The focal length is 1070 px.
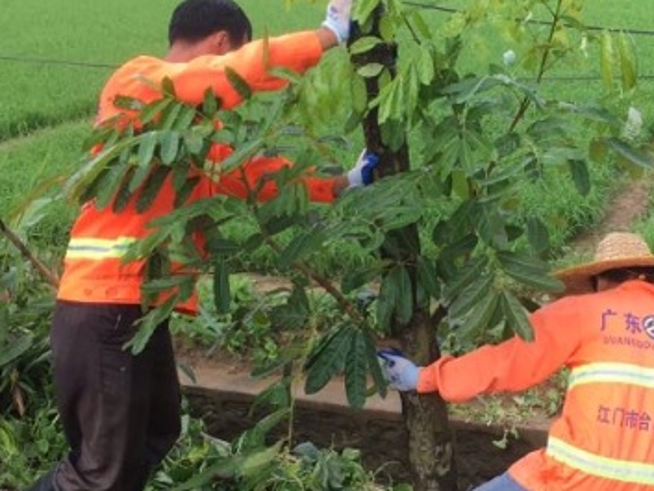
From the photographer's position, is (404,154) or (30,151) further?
(30,151)

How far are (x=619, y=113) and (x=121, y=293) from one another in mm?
1305

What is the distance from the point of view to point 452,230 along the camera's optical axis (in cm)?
227

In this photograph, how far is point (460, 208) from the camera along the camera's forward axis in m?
2.23

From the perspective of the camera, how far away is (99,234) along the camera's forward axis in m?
2.74

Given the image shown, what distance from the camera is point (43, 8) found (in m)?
16.2

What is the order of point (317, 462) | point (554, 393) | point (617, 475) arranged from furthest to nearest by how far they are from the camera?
point (554, 393) → point (317, 462) → point (617, 475)

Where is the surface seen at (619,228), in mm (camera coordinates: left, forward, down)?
(-1708, 6101, -99)

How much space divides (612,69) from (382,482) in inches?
93.3

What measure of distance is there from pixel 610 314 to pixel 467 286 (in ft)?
1.17

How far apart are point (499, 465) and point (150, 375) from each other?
1.71m

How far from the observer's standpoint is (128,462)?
113 inches

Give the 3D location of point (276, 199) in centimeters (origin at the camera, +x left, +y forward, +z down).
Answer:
(11, 235, -10)

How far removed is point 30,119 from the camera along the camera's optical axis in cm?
939

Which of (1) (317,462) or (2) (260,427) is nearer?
(2) (260,427)

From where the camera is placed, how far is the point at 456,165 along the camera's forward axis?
7.21 feet

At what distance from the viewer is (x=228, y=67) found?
245 cm

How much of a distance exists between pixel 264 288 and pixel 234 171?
2.80 m

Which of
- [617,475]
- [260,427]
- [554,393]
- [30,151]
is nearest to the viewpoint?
[617,475]

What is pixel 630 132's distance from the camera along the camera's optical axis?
233 centimetres

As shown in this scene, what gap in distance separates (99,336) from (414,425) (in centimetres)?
83

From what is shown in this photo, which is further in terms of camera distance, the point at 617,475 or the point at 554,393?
the point at 554,393

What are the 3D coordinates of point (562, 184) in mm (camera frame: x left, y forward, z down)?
(-1431, 6400, -374)
